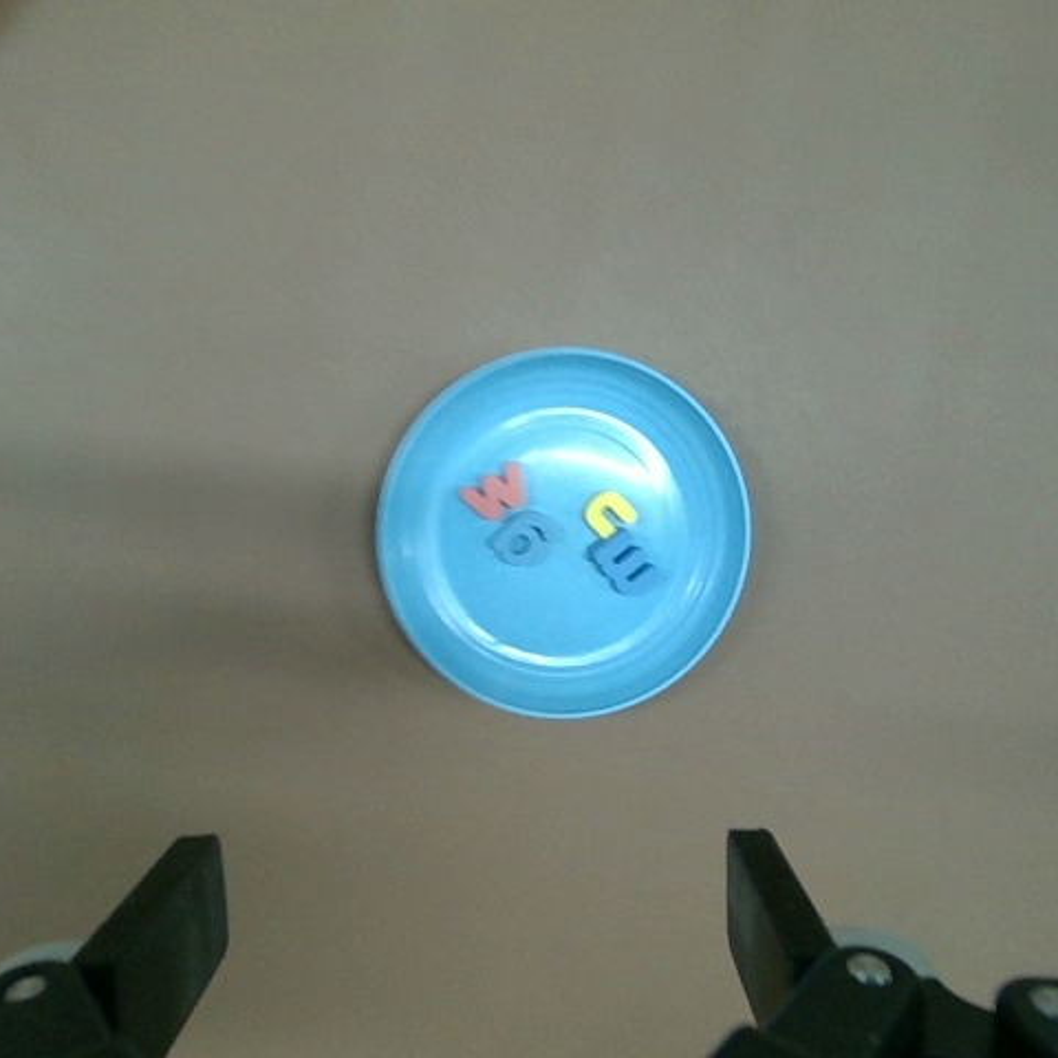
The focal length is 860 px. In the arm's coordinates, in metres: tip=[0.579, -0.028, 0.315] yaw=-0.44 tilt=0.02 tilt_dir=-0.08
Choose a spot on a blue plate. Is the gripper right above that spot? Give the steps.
Blue plate: at (565, 508)
Going straight down, the gripper lands at: (498, 579)
Offset right in the image ≈ 0.037 m
Offset up in the image ≈ 0.038 m
Image right, in the arm's axes = (cos(yaw), sin(yaw)) = (cos(-0.44), sin(-0.44)) = (0.905, -0.426)
Image up, in the arm's axes = (-sin(yaw), cos(yaw)) = (0.426, 0.905)
Move = offset right · image right + offset up · image up = 0.037 · (0.905, -0.426) + 0.038 · (0.426, 0.905) = (0.050, 0.019) m
Goal = tip + move = (0.579, -0.028) + (0.050, 0.019) = (0.629, -0.009) m
Distance to move = √(0.050² + 0.019²) = 0.053 m
Lined up (within 0.02 m)? 0.053 ≥ 0.02, so no
